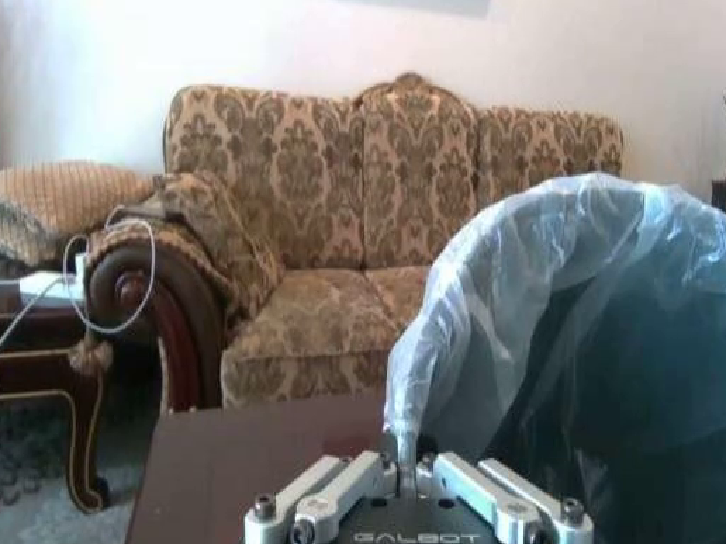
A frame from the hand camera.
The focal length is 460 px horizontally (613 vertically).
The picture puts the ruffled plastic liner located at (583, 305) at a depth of 24.6 cm.
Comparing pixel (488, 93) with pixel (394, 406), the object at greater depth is pixel (488, 93).
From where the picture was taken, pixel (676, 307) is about 23.5 cm away.
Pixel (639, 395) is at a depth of 25.2 cm.
